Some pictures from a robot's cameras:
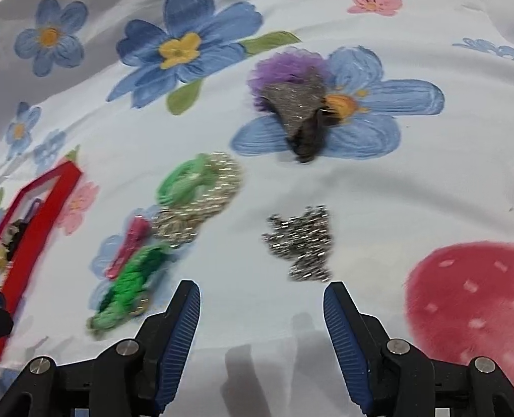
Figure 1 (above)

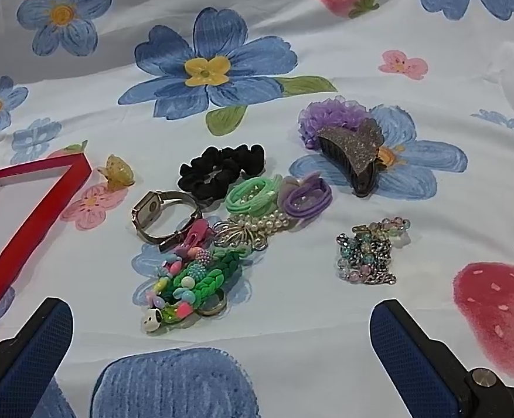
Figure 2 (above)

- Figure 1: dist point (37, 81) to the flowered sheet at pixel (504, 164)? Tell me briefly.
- I get 75.0 centimetres.
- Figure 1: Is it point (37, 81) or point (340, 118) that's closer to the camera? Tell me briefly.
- It looks like point (340, 118) is nearer.
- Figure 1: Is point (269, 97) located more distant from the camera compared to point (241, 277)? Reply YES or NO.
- YES
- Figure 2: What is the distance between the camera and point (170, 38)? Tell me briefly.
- Its depth is about 56.2 centimetres.
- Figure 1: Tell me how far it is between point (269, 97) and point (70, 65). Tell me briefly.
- That's roughly 48.0 centimetres.
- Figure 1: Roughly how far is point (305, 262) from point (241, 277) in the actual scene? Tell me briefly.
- approx 4.0 centimetres
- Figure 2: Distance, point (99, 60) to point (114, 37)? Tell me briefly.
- Around 5.0 centimetres.
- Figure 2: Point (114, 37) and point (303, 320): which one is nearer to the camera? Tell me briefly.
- The closer one is point (303, 320).
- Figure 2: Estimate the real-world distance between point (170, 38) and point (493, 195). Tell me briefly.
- approx 53.8 centimetres
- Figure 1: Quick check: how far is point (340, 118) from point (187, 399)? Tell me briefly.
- 22.2 centimetres or so.
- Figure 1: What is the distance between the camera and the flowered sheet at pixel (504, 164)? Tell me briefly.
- Roughly 15.3 centimetres from the viewpoint.
